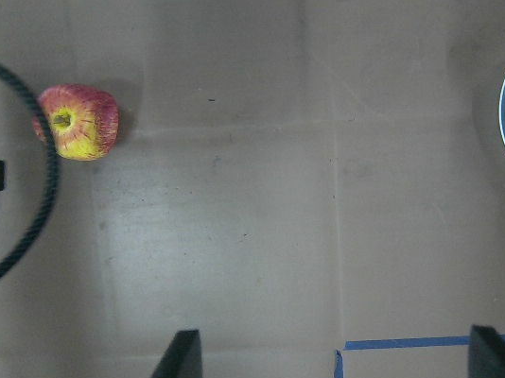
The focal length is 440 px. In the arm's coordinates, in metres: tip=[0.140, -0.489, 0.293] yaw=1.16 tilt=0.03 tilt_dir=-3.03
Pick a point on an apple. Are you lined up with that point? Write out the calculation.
Apple: at (82, 113)
Going straight down, the gripper lands at: (318, 215)
Gap right in the picture ≈ -0.204 m
Gap up in the picture ≈ 0.103 m
Picture right, in the arm's axes = (cos(yaw), sin(yaw)) = (cos(1.16), sin(1.16)) = (0.399, 0.917)
Picture up, in the arm's axes = (-sin(yaw), cos(yaw)) = (-0.917, 0.399)
Move = gap right × picture right + gap up × picture up = -0.204 × (0.399, 0.917) + 0.103 × (-0.917, 0.399) = (-0.176, -0.146) m
New position = tip + move = (0.140, -0.489) + (-0.176, -0.146) = (-0.036, -0.635) m
Distance to move = √((-0.176)² + (-0.146)²) = 0.229 m
Lined up (within 0.02 m)? 0.229 ≥ 0.02, so no
